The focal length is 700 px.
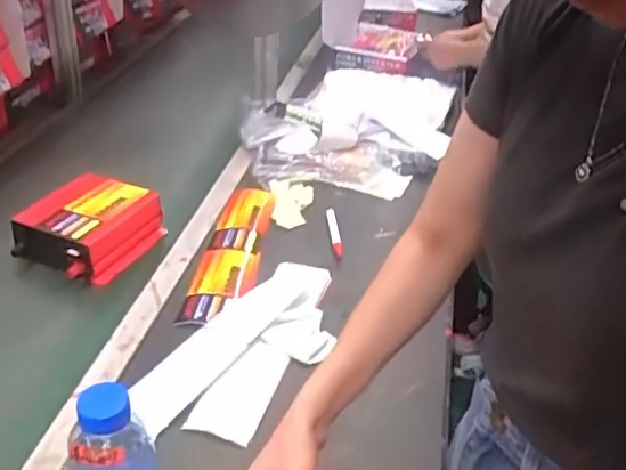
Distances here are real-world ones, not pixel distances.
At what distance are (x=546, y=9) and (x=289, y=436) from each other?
16.22 inches

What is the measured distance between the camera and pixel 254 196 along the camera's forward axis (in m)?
1.175

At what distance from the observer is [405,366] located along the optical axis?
0.847 meters

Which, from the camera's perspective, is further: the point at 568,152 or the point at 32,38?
the point at 32,38

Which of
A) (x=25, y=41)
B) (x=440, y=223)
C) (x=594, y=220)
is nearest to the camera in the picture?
(x=594, y=220)

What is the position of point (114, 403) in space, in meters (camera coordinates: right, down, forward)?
(-0.152, 0.129, 0.541)

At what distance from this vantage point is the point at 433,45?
145.4cm

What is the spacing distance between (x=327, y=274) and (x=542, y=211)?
55.1cm

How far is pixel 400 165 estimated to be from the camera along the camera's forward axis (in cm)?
127.2

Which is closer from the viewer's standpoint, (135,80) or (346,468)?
(346,468)

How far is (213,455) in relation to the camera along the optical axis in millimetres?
740

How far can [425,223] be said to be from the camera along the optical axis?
0.662 m

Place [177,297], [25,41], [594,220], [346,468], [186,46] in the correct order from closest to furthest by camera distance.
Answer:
[594,220] → [346,468] → [177,297] → [25,41] → [186,46]

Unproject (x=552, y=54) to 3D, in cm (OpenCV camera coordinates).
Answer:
(17.2, -13.0, 49.4)

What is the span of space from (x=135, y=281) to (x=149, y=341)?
0.552 feet

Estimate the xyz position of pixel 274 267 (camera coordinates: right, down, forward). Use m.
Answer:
(-0.058, 0.048, 1.040)

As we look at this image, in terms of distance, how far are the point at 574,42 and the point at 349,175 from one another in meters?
0.769

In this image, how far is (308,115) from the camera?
1358 millimetres

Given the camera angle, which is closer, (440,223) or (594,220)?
(594,220)

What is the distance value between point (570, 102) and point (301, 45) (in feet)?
3.964

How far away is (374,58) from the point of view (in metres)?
1.565

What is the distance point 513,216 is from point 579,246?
69mm

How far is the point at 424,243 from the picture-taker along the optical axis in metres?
0.665
